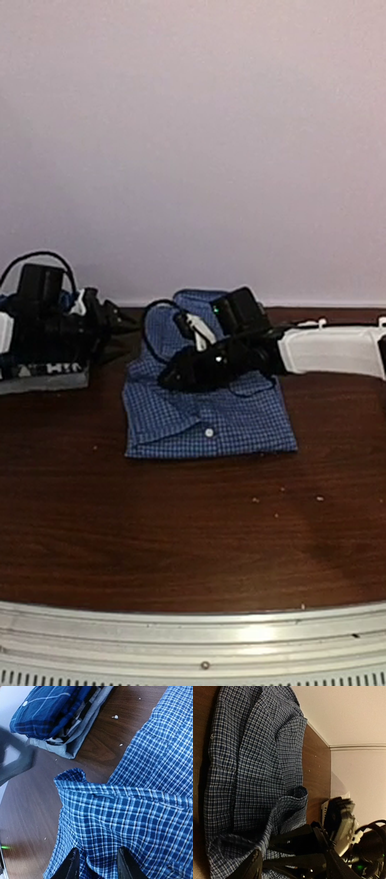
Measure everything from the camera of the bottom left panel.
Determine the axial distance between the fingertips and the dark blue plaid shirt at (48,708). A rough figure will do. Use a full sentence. Looking down the gripper's axis, the fingertips are behind the dark blue plaid shirt at (48,708) by 12 cm.
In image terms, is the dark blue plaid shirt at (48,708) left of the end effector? Yes.
